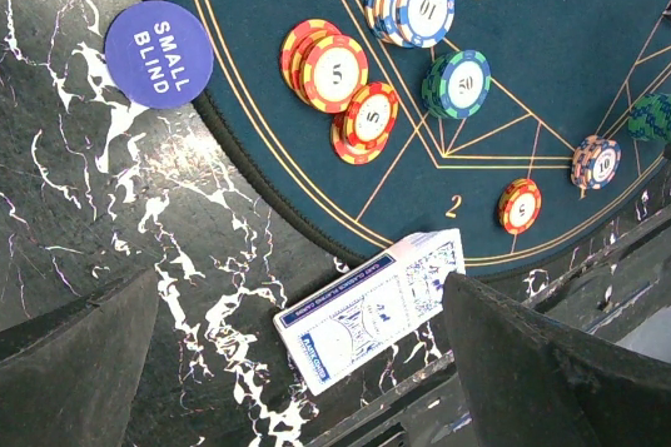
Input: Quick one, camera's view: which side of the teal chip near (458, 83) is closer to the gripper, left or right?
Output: left
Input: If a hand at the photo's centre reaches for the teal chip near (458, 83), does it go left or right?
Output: right
